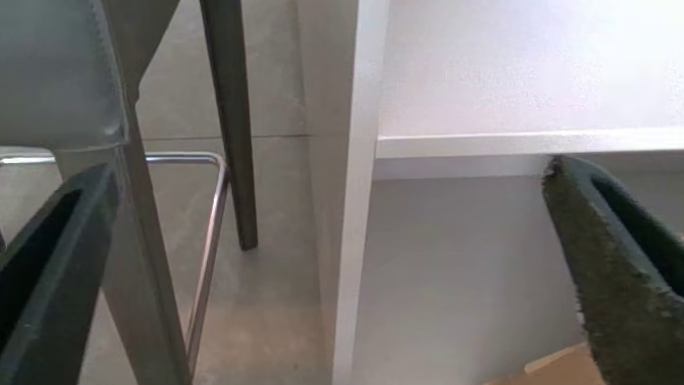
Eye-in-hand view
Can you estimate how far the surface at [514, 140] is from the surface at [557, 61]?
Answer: The surface at [557, 61] and the surface at [514, 140] are 9.9 cm apart.
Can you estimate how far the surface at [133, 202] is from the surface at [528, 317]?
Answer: The surface at [528, 317] and the surface at [133, 202] are 50.9 cm apart.
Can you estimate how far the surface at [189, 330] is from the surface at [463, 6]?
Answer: The surface at [463, 6] and the surface at [189, 330] are 52.8 cm apart.
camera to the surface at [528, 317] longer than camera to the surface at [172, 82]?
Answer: No
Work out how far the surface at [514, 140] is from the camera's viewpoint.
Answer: Relative to the camera, the surface at [514, 140] sits at a depth of 42.9 cm.
